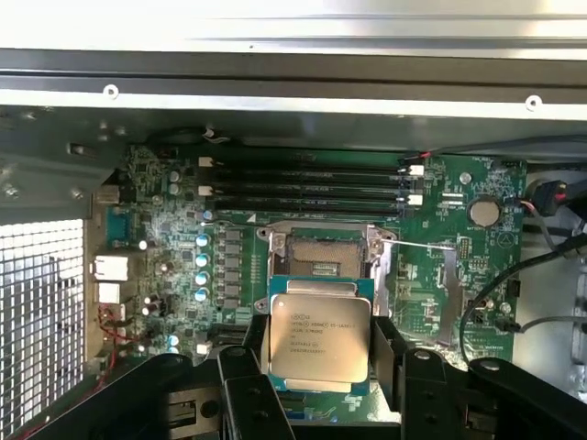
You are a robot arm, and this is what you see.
distance camera the point at x=146, y=174
11 in

Compute the depth of the point at x=319, y=401 in camera coordinates.
11 in

Identify whichever of the point at x=358, y=314 and the point at x=421, y=331 lies farther from the camera.
the point at x=421, y=331

